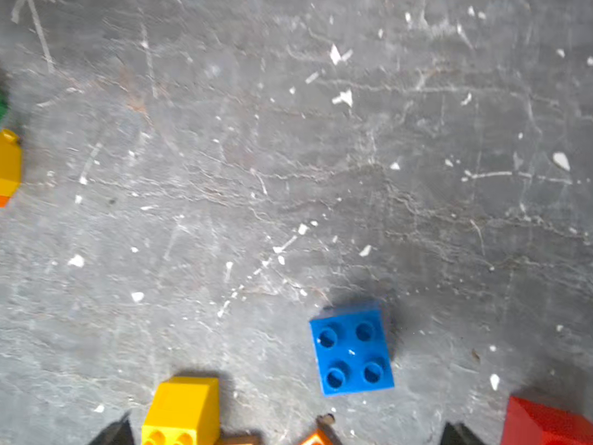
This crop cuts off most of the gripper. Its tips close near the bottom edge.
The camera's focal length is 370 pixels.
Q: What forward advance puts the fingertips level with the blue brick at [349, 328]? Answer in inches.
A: 2.7
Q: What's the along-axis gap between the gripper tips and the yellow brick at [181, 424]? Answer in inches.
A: 2.6
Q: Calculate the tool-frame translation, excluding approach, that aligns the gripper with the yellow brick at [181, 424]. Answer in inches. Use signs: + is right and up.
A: [-2.3, -3.2]
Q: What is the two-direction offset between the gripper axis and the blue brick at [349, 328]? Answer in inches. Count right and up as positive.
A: [+1.0, -0.9]
